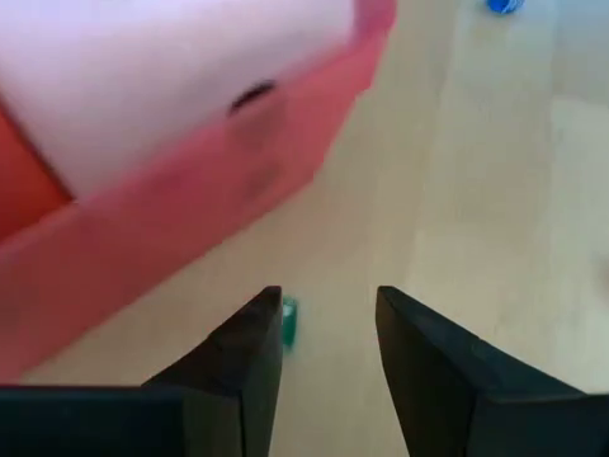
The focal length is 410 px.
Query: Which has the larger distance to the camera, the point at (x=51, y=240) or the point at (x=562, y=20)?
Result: The point at (x=562, y=20)
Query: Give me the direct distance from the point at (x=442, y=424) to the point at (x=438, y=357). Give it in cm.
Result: 1 cm
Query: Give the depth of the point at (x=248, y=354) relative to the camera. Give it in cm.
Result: 7 cm
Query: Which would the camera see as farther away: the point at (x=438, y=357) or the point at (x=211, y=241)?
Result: The point at (x=211, y=241)
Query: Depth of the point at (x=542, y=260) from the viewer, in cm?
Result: 18 cm
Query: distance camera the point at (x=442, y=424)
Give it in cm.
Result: 7 cm
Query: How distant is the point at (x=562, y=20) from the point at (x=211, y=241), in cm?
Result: 25 cm
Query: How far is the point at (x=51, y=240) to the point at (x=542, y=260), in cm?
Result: 18 cm
